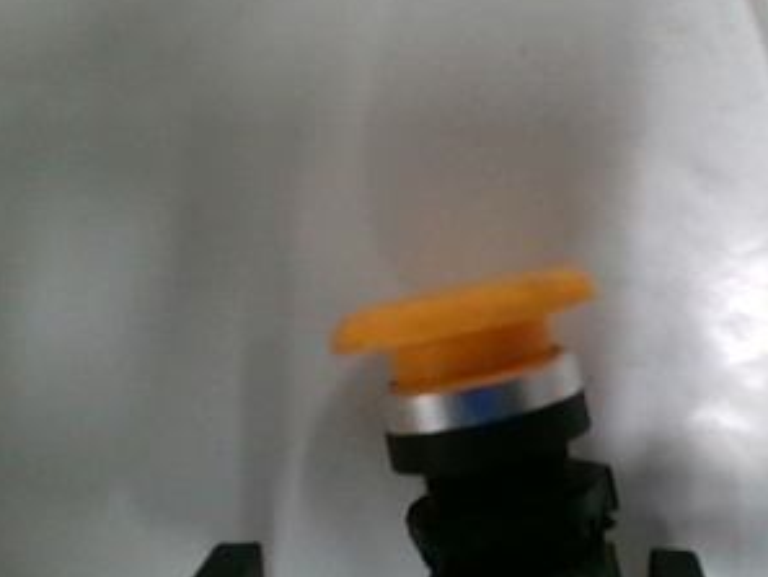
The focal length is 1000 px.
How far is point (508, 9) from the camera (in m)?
0.170
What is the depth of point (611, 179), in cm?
16.9
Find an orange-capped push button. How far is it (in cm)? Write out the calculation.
Location: (451, 340)
Endpoints: (457, 287), (479, 383)
Span in the image = √((479 − 457)² + (383 − 287)²) = 98 px
Real span ≈ 1.4 cm
Depth = focal length × real span / span in the image = 1000 × 1.4 / 98 = 14.3 cm
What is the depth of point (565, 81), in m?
0.170
